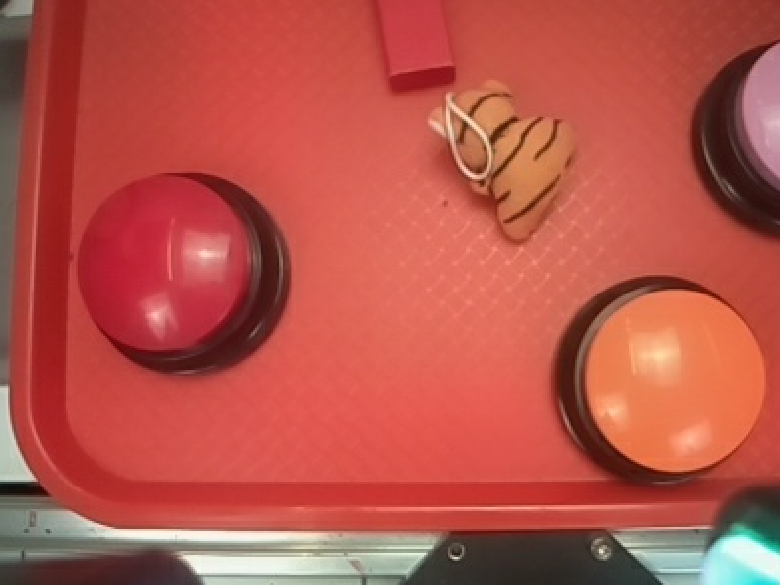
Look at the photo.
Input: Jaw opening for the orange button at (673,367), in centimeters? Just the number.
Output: 7.1
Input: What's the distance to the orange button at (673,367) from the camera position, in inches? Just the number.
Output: 9.9
